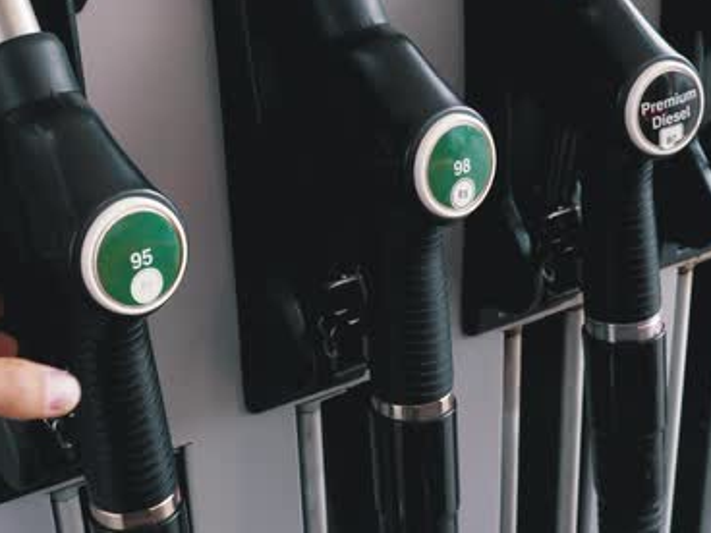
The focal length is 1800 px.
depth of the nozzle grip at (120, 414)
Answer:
97.4 cm
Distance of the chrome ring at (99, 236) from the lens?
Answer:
90.4 cm
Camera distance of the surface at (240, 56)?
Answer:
108.0 cm
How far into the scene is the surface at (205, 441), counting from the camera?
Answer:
118.9 cm
